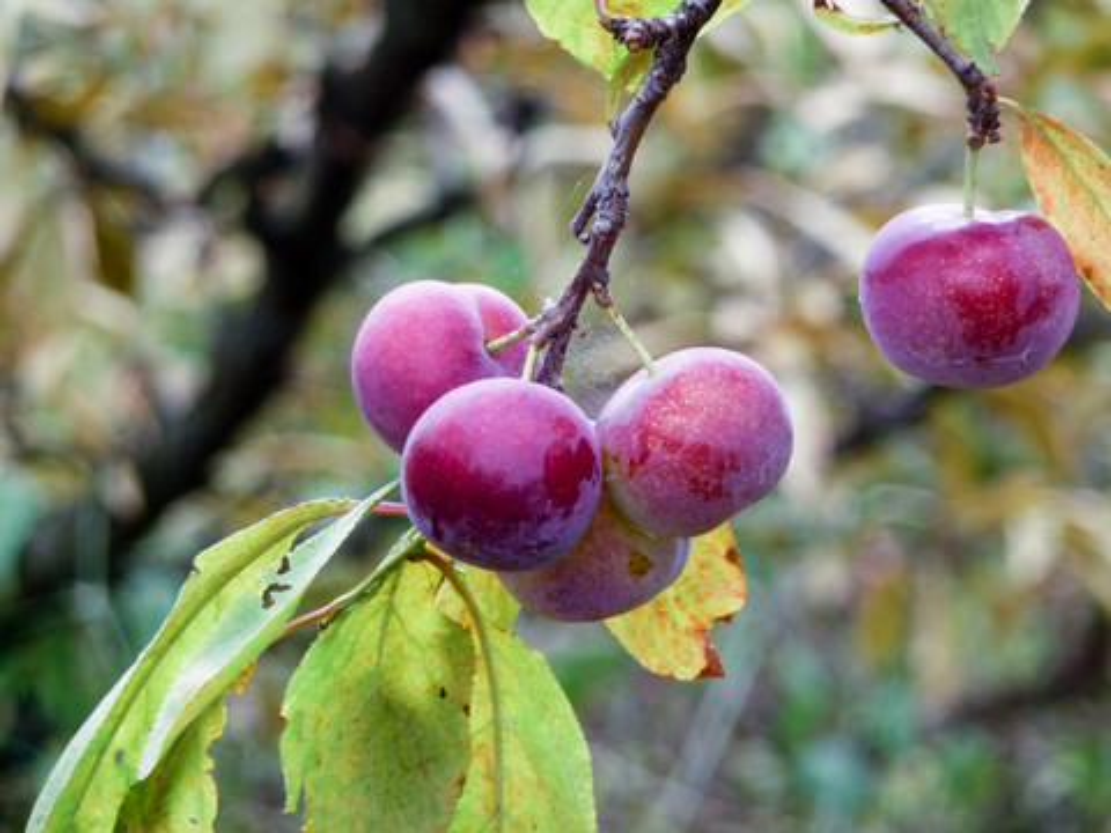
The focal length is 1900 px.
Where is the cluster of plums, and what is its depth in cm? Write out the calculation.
Location: (556, 456)
Edge pixels: (352, 382), (760, 498)
Size in pixels = sqrt((760 - 352)**2 + (498 - 382)**2) = 424 px
Real size ~ 7.4 cm
Depth = focal length * real size / size in pixels = 1900 * 7.4 / 424 = 33.2 cm
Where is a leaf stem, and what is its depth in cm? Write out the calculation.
Location: (362, 586)
Edge pixels: (276, 639), (422, 537)
Size in pixels = sqrt((422 - 276)**2 + (639 - 537)**2) = 178 px
Real size ~ 3.4 cm
Depth = focal length * real size / size in pixels = 1900 * 3.4 / 178 = 36.3 cm
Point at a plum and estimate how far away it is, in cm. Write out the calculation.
Location: (968, 295)
Edge pixels: (862, 288), (1077, 301)
Size in pixels = sqrt((1077 - 862)**2 + (301 - 288)**2) = 215 px
Real size ~ 4.0 cm
Depth = focal length * real size / size in pixels = 1900 * 4.0 / 215 = 35.3 cm
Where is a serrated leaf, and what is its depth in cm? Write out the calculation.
Location: (688, 612)
Edge pixels: (649, 669), (734, 540)
Size in pixels = sqrt((734 - 649)**2 + (669 - 540)**2) = 154 px
Real size ~ 3.1 cm
Depth = focal length * real size / size in pixels = 1900 * 3.1 / 154 = 38.2 cm
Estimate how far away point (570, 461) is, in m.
0.324
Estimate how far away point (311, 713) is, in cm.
35.3
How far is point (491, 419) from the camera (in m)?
0.320
